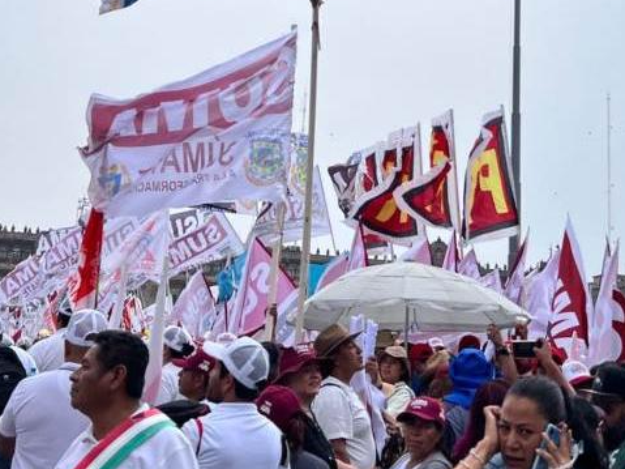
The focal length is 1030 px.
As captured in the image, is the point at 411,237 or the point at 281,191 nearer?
the point at 281,191

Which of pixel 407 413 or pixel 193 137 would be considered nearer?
pixel 407 413

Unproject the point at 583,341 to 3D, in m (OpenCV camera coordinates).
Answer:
(3.74, 1.47, 14.06)

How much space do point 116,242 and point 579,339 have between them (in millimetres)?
9838

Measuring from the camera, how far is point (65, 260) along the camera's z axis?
21110 millimetres

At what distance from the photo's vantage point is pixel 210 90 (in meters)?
9.00

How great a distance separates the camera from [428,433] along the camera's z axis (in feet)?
17.2

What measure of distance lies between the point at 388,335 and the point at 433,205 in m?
2.68

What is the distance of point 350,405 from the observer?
6.66 metres

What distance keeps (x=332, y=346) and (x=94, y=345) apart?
3.09 m

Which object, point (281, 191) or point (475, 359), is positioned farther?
point (281, 191)

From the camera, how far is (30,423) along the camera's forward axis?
5.68m

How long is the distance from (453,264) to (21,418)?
10995 millimetres

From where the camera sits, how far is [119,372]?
12.6 ft

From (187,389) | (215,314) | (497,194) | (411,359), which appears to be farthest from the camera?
(215,314)

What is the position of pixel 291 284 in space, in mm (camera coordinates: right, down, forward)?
(-363, 886, 18802)

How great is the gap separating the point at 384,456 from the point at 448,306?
2239 mm

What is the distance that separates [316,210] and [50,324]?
17.0 meters

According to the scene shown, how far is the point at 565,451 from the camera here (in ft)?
11.6

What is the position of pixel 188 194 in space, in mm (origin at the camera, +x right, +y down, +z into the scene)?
(-1040, -348, 8765)

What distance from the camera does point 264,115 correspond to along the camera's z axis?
8.94 metres

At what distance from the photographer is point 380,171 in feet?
59.1

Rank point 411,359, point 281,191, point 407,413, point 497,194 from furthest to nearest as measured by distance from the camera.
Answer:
point 497,194
point 411,359
point 281,191
point 407,413
